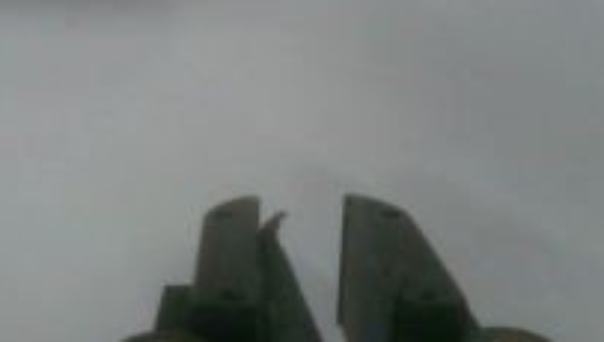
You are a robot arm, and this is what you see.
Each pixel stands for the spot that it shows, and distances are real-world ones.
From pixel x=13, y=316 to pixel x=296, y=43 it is 9 centimeters.
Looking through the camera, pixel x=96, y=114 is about 15 centimeters away.
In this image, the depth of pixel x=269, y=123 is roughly 15 centimeters.
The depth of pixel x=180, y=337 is 7 centimeters.
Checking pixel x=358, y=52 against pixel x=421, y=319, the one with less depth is pixel x=421, y=319.
